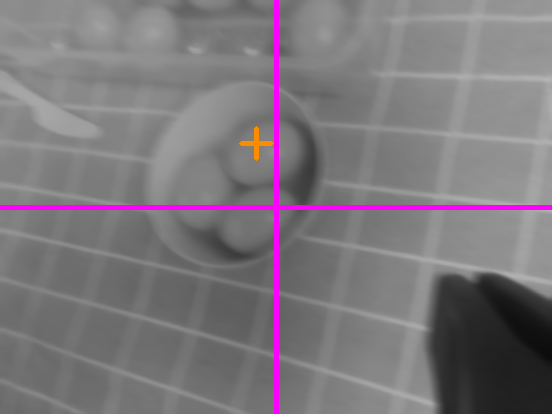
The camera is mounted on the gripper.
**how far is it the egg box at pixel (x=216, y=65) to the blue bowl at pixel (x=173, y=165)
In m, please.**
0.074 m.

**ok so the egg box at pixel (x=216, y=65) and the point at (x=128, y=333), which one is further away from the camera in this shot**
The point at (x=128, y=333).

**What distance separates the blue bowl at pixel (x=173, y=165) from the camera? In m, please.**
0.356 m.

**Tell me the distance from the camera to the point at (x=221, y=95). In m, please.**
0.337 m.

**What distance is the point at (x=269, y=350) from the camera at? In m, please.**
0.336 m.

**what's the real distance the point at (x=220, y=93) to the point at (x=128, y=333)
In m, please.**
0.184 m.

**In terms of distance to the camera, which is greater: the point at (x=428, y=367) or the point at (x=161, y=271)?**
The point at (x=161, y=271).

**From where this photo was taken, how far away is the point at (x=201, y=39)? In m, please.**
0.409 m.

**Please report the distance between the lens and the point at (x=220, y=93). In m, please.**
0.336 m.

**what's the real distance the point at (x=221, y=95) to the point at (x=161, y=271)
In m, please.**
0.135 m.

